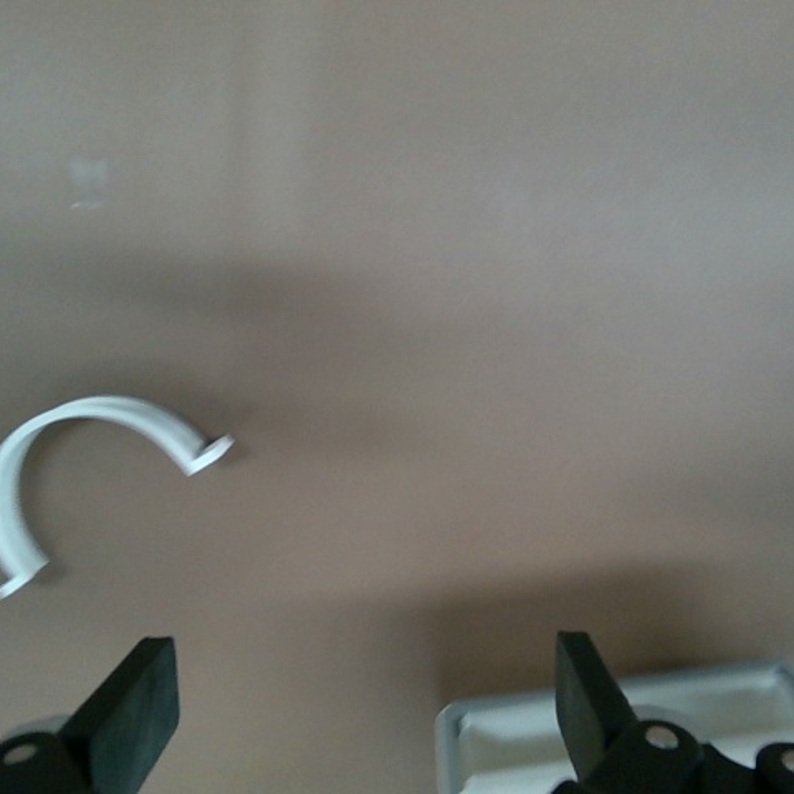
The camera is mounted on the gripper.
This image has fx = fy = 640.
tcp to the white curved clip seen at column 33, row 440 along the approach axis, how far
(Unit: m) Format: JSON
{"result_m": 0.289}
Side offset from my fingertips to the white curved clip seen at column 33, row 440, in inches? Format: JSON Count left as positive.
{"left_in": 10.1}
